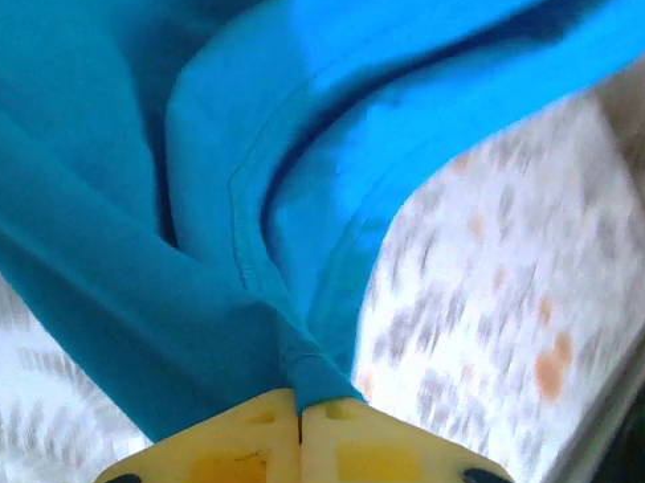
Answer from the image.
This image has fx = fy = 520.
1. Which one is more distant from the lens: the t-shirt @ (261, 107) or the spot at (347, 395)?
t-shirt @ (261, 107)
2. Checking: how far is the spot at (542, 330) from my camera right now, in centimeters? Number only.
44.5
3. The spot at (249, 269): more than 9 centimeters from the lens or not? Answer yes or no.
Yes
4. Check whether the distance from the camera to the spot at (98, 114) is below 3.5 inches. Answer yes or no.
No
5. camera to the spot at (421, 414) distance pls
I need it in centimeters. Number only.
32.7
